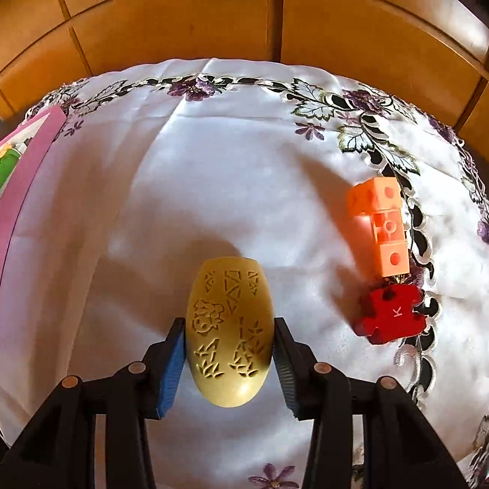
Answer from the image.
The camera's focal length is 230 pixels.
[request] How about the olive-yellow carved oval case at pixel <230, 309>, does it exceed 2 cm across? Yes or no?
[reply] yes
